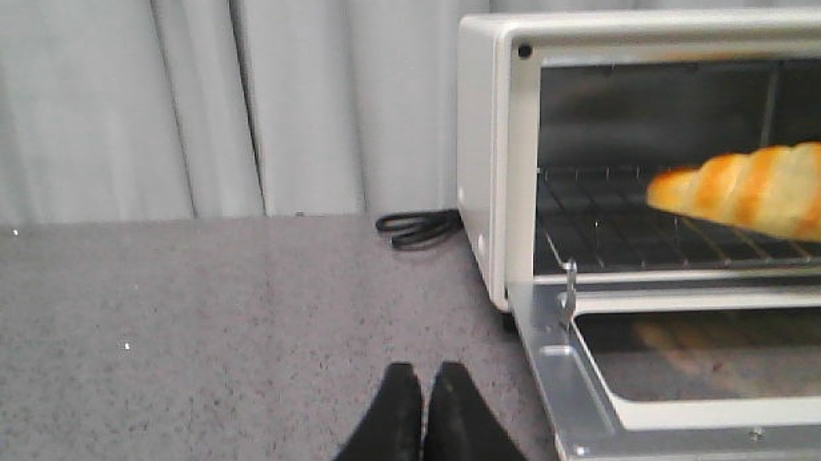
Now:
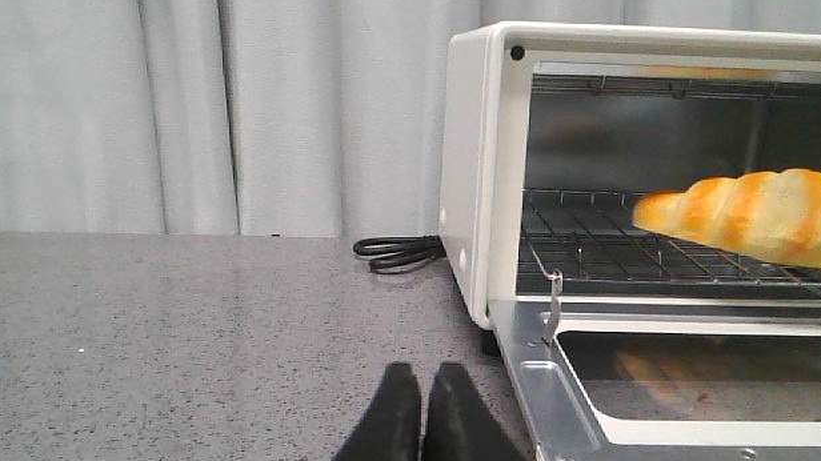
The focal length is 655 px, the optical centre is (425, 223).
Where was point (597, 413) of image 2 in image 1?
[613, 397]
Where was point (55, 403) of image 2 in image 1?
[108, 400]
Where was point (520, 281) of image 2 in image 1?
[537, 263]
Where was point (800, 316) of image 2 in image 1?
[812, 285]
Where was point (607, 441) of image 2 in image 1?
[621, 427]
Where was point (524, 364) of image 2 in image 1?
[542, 349]
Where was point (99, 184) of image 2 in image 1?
[127, 175]
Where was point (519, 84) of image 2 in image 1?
[528, 80]
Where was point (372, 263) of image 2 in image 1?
[395, 240]
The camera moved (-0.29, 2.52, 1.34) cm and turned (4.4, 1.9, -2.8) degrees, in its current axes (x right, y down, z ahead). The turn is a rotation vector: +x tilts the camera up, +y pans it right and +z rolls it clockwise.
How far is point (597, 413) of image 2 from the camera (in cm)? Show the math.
Same point in image 1: (613, 397)
Lens distortion: small
Without the rotation = (613, 397) rotated by (-4.4, -1.9, 2.8) degrees = (584, 459)
Parallax in y = 459 − 413 = 46 px
Pixels from centre = 459 − 223 = 236 px
Depth = (focal length × move down − pixels from centre × move ahead) ÷ parallax = (655 × 2.52 − 236 × 1.34) ÷ 46 = (1650.6 − 316.24) ÷ 46 = 1334.36 ÷ 46 = 29.0 cm
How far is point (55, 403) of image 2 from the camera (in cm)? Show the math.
Same point in image 1: (108, 400)
Lens distortion: small
Without the rotation = (108, 400) rotated by (-4.4, -1.9, 2.8) degrees = (63, 442)
Parallax in y = 442 − 403 = 39 px
Pixels from centre = 442 − 223 = 219 px
Depth = (focal length × move down − pixels from centre × move ahead) ÷ parallax = (655 × 2.52 − 219 × 1.34) ÷ 39 = (1650.6 − 293.46) ÷ 39 = 1357.14 ÷ 39 = 34.8 cm
